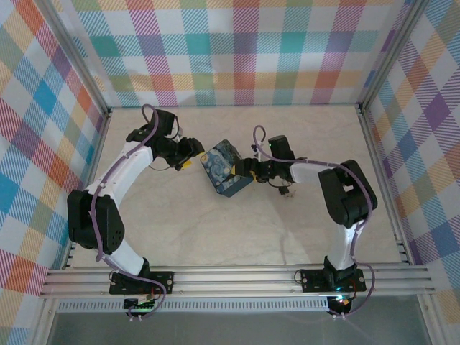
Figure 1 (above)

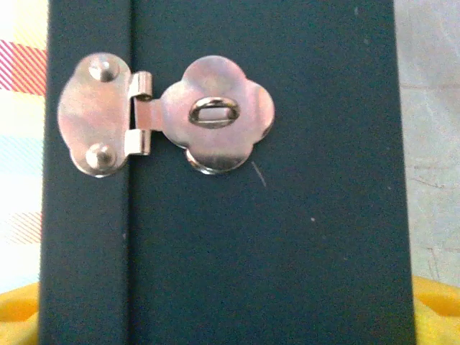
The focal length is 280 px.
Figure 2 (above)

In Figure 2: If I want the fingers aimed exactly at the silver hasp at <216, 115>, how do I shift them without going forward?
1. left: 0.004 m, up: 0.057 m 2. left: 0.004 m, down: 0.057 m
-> 1
